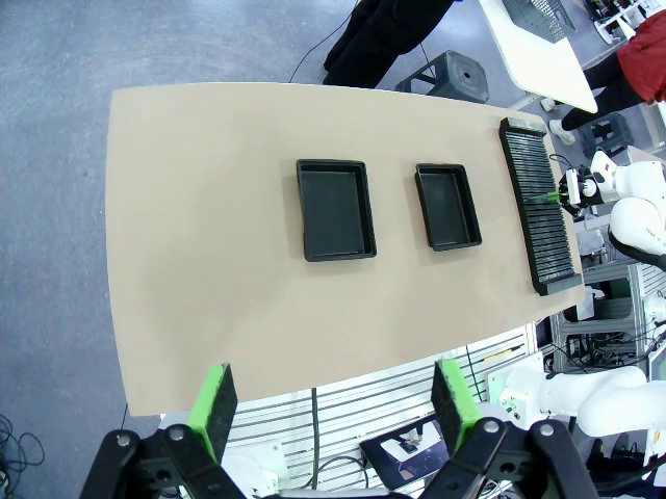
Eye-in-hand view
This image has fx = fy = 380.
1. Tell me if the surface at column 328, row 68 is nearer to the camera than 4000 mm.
yes
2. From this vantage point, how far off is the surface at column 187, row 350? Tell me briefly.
Depth: 576 mm.
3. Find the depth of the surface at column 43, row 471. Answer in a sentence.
The depth is 1021 mm.
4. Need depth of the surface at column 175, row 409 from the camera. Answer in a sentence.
I'd estimate 552 mm.
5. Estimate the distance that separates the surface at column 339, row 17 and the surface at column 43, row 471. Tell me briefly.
roughly 2742 mm
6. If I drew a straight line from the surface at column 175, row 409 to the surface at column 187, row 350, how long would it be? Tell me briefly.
Roughly 104 mm in a straight line.
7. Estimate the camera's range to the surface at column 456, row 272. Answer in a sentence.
I'd say 791 mm.
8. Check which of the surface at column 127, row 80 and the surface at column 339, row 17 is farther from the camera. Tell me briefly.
Probably the surface at column 339, row 17.
